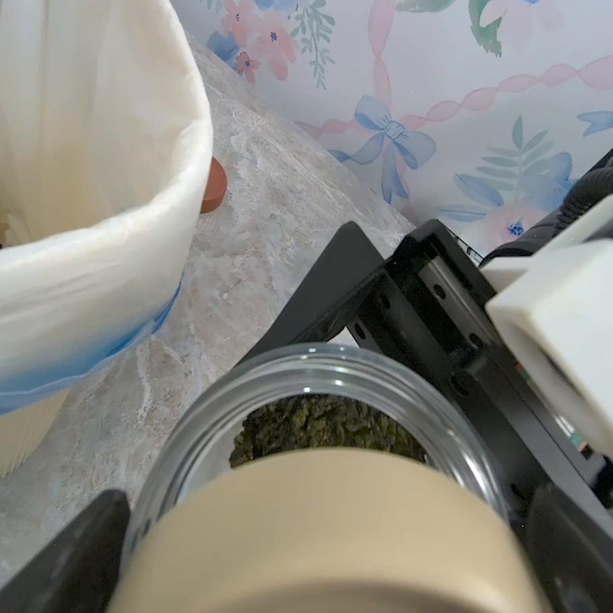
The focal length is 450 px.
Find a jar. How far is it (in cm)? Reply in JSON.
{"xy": [337, 370], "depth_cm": 10.3}
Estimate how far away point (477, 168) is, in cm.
70.5
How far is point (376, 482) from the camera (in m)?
0.072
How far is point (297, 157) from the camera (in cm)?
66.4
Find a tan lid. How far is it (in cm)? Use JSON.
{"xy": [382, 548], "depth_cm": 6.3}
